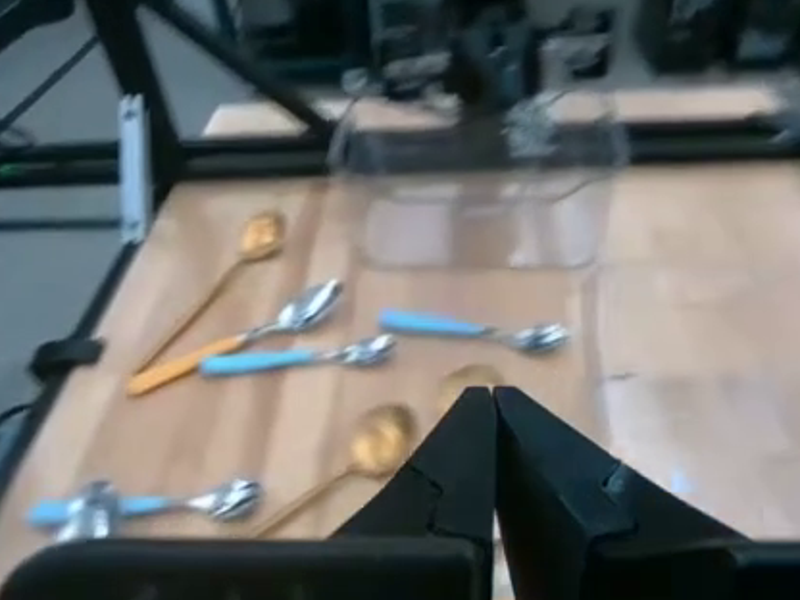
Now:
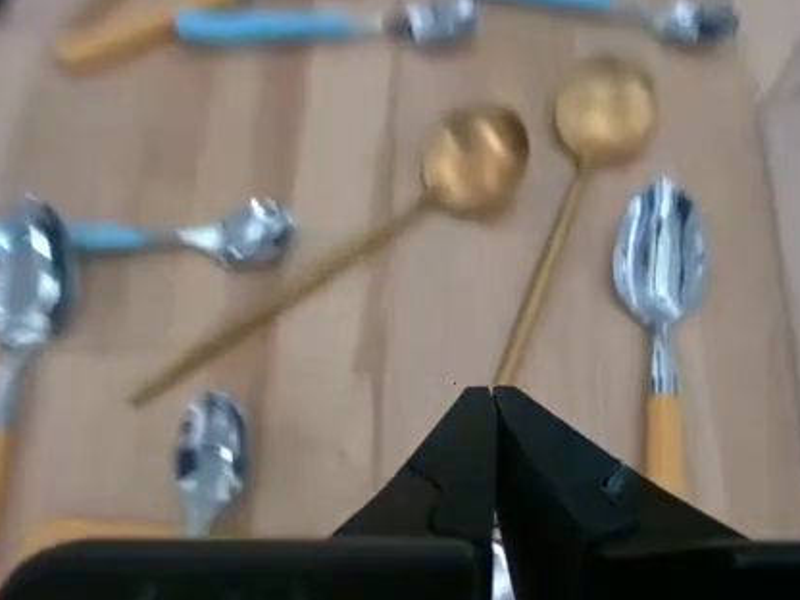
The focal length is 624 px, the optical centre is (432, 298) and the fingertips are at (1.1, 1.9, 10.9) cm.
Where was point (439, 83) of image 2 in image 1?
[366, 392]
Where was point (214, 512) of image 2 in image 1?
out of view
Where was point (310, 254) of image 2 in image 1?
[272, 510]
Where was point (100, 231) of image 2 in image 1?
[138, 500]
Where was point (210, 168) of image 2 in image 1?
[213, 454]
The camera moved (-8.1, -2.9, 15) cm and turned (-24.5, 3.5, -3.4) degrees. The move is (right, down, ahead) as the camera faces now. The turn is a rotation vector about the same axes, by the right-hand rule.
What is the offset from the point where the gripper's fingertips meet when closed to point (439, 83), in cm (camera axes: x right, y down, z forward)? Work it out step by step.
Match in image 1: (366, 392)
Lens distortion: small
With the camera's turn undone = (366, 392) rotated by (24.5, -3.5, 3.4) degrees = (327, 114)
Parallax in x = 327 - 439 = -112 px
Pixels from centre = 327 - 432 = -105 px
Depth = (focal length * move right - pixels from centre * move ahead) / parallax = (624 * (-8.1) - (-105) * 15) / (-112) = (-5054.4 - (-1575)) / (-112) = -3479.4 / (-112) = 31.1 cm
Right of the camera = (x - centre x) * depth / focal length = (439 - 432) * 31.1 / 624 = 0.3 cm
Down from the camera = (y - centre y) * depth / focal length = (83 - 298) * 31.1 / 624 = -10.7 cm
From the fingertips = (right, down, depth) - fingertips = (0.3, -10.7, 31.1) - (1.1, 1.9, 10.9) = (-0.8, -12.6, 20.2) cm
Between the fingers? no
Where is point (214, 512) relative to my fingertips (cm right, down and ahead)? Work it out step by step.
Match in image 1: out of view, so can't triangulate
Depth ≈ 23.1 cm
Right of the camera = (x - centre x) * depth / focal length = (214 - 432) * 23.1 / 624 = -8.1 cm
Down from the camera = (y - centre y) * depth / focal length = (512 - 298) * 23.1 / 624 = 7.9 cm
From the fingertips = (right, down, depth) - fingertips = (-8.1, 7.9, 23.1) - (1.1, 1.9, 10.9) = (-9.2, 6.0, 12.2) cm
Between the fingers? no
